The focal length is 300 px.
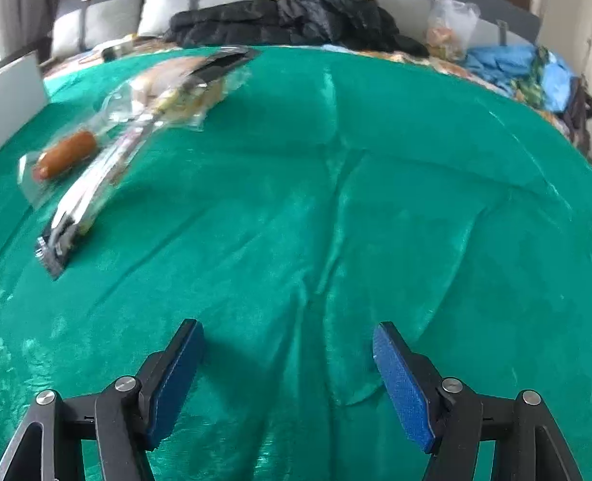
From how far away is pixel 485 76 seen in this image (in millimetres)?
810

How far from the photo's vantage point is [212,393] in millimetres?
104

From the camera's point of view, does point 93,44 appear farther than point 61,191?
Yes

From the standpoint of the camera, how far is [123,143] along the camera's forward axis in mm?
160

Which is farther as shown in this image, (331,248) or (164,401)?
(331,248)

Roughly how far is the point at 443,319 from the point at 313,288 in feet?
0.22

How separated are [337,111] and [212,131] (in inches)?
4.65

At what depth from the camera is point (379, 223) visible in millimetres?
169

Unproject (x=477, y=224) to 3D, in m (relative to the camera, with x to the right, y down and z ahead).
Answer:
(0.125, -0.012, 0.176)

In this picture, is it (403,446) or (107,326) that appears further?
(107,326)

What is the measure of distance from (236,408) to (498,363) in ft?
0.41

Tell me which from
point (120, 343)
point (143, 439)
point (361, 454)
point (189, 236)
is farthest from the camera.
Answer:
point (189, 236)

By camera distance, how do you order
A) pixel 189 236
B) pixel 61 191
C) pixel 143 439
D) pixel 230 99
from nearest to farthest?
pixel 143 439 < pixel 189 236 < pixel 61 191 < pixel 230 99

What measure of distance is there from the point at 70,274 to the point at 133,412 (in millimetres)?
115

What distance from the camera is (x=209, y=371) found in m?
0.11

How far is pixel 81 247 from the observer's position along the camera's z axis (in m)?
0.14

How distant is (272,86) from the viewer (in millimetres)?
301

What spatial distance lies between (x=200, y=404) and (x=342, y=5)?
938 millimetres

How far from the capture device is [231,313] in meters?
0.13

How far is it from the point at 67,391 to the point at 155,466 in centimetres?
5.5

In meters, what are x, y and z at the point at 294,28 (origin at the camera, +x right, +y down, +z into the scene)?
(0.001, -0.666, 0.757)

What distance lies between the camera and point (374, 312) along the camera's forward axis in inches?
5.18

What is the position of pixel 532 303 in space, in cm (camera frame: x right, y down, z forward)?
(14.7, 3.7, 13.7)
